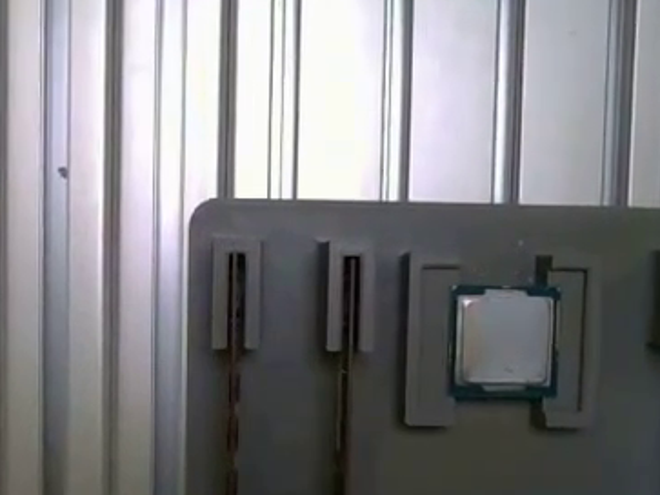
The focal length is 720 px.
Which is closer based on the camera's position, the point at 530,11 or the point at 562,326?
the point at 562,326

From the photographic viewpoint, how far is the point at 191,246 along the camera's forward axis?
244mm

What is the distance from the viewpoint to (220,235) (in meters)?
0.23

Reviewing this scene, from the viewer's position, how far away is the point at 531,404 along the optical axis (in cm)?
25.4

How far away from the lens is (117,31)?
0.25 meters

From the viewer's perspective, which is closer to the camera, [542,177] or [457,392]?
[457,392]

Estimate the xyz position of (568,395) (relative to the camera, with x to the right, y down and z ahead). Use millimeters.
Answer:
(79, 50, 248)

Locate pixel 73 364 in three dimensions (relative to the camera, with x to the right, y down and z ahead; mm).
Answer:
(-90, 41, 241)

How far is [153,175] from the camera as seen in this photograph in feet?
0.82

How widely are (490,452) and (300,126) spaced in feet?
0.43

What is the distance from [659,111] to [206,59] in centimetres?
16.0

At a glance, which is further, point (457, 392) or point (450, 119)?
point (450, 119)

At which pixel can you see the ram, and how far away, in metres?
(244,414), 0.241 metres

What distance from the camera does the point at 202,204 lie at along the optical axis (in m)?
0.25

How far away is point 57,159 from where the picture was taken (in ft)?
0.81

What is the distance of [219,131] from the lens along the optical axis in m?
0.25

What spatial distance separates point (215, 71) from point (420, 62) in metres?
0.07

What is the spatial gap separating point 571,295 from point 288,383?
0.323 feet
